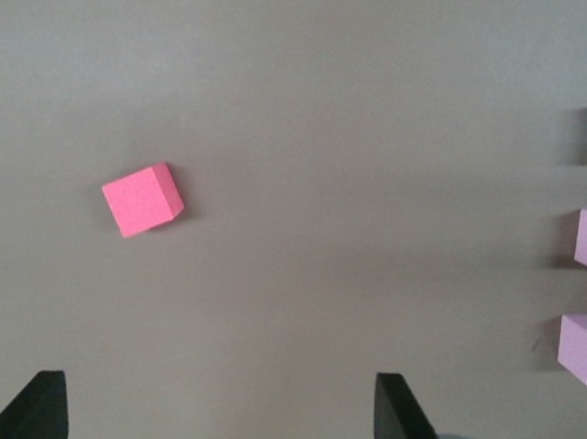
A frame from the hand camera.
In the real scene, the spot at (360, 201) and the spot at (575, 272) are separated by 266 millimetres, point to point.
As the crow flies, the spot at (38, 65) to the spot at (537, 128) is 568 millimetres.
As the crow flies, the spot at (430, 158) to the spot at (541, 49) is 165 millimetres.
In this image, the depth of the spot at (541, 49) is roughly 583 millimetres.
